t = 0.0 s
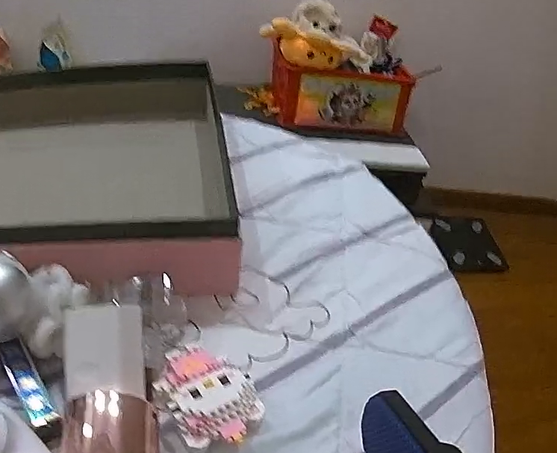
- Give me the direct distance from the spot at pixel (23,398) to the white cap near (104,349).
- 5.0 cm.
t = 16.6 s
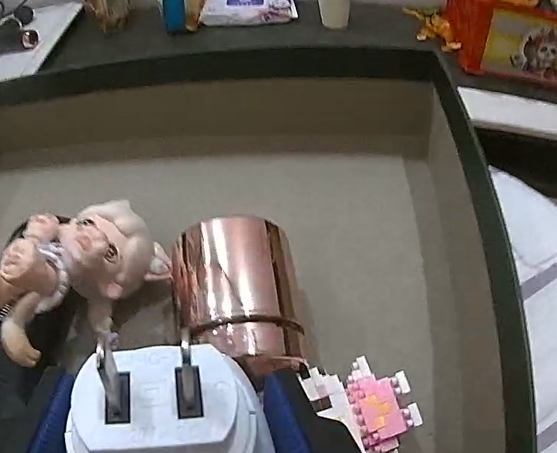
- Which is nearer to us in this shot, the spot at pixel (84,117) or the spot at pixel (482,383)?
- The spot at pixel (482,383).
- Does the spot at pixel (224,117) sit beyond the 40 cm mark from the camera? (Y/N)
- N.
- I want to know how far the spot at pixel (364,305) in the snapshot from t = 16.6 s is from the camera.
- 18.9 cm.
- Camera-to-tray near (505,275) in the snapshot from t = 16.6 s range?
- 14.0 cm.
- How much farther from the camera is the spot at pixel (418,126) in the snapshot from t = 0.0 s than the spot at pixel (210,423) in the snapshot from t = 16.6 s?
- 135.7 cm.
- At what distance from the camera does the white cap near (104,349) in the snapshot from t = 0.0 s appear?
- 21.2 cm.
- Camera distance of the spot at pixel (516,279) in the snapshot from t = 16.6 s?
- 13.4 cm.
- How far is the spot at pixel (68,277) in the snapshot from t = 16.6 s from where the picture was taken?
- 14.8 cm.
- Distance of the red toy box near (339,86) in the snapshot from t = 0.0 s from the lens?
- 104.3 cm.
